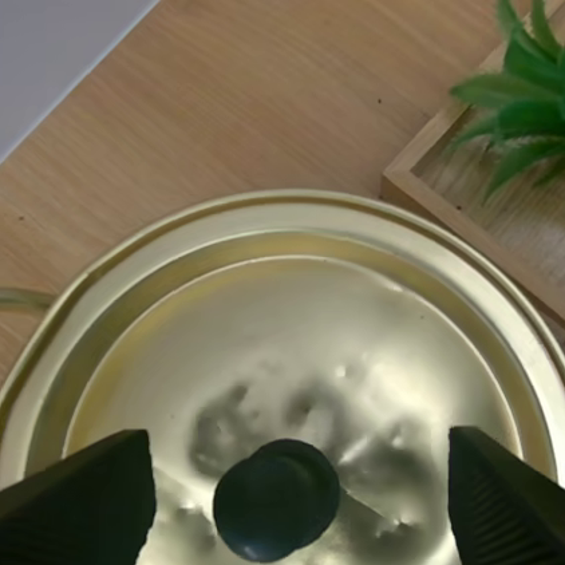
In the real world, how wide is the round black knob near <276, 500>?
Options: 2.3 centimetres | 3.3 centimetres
3.3 centimetres
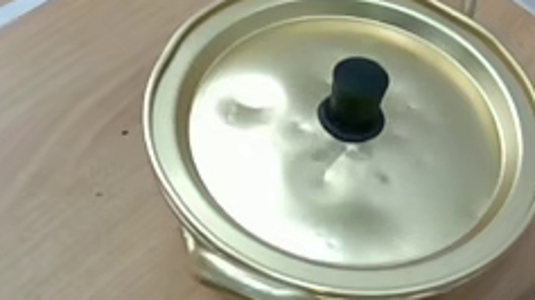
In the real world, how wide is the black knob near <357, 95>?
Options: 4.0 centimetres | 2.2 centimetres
2.2 centimetres
